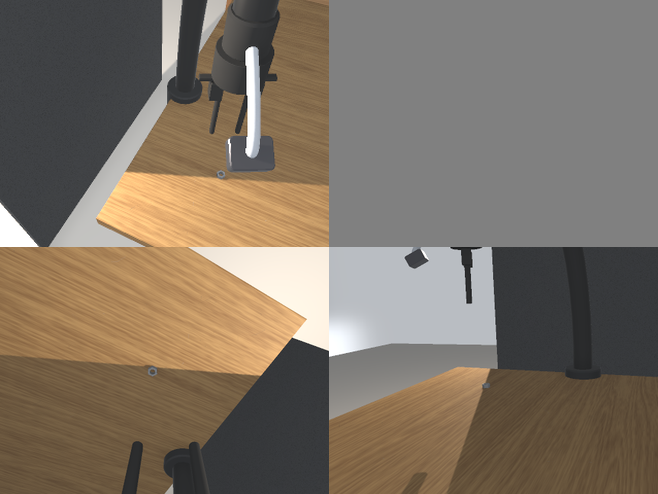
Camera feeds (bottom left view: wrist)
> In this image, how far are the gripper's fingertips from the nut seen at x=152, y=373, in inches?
approximately 7.7 inches
